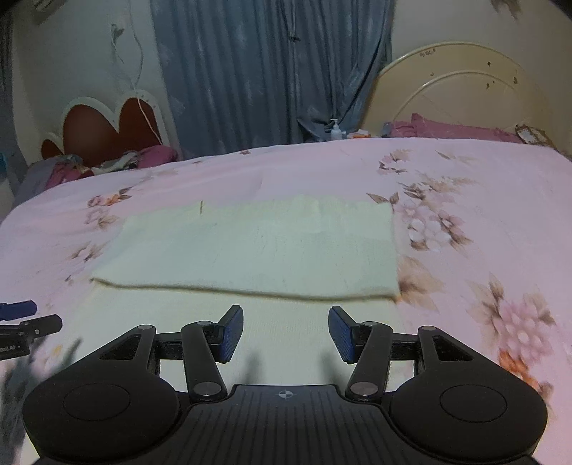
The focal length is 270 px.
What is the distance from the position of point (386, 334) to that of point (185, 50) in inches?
64.13

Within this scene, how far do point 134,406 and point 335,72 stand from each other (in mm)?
1546

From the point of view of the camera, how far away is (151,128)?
1410mm

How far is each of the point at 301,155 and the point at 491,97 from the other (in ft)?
5.228

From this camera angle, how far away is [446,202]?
35.0cm

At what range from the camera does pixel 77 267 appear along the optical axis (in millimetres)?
349

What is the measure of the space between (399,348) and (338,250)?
22.7cm

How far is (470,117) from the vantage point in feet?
4.059

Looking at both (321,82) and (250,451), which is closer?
(250,451)

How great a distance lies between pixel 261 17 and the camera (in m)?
0.994

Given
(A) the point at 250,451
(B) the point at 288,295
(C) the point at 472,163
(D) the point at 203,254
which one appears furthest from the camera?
(C) the point at 472,163

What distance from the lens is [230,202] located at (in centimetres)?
41.5

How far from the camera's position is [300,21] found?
40.21 inches

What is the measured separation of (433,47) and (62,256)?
5.977 feet

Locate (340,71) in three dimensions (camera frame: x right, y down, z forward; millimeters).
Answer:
(287, -948, 1202)

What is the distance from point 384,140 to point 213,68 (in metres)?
1.175

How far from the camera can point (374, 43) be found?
105.5cm

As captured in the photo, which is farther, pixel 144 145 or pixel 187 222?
pixel 144 145

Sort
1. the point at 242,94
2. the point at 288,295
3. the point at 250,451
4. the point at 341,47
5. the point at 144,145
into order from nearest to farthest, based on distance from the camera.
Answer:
the point at 250,451
the point at 288,295
the point at 341,47
the point at 242,94
the point at 144,145

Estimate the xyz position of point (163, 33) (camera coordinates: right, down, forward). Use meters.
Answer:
(-0.708, -1.213, 1.026)

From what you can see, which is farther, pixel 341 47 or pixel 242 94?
pixel 242 94

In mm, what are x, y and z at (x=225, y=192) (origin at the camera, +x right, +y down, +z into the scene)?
(-105, -90, 439)

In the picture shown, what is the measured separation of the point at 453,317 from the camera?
218mm
